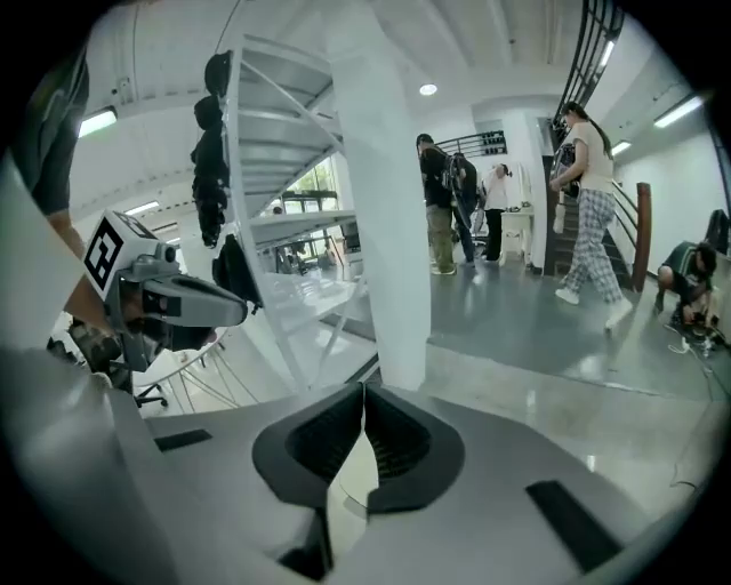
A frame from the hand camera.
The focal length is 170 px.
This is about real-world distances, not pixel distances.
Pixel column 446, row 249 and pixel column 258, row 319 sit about 2506 millimeters from each other.
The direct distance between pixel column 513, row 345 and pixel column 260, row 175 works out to 1843 millimeters.
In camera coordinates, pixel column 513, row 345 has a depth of 737 millimeters.
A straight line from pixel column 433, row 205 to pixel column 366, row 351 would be 1777 millimeters long.
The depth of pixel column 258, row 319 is 1918 millimeters.
